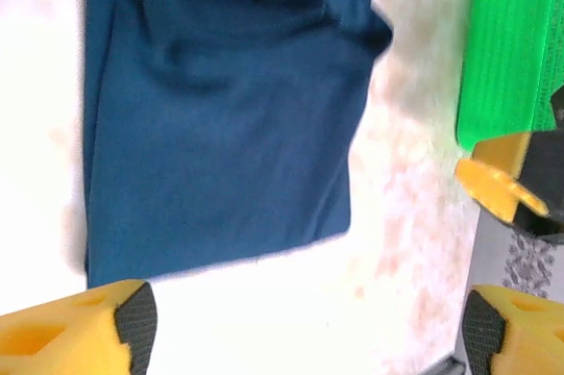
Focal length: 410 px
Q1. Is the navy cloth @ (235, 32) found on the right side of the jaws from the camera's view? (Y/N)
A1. N

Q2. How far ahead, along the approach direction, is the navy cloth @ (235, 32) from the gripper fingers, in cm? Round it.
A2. 18

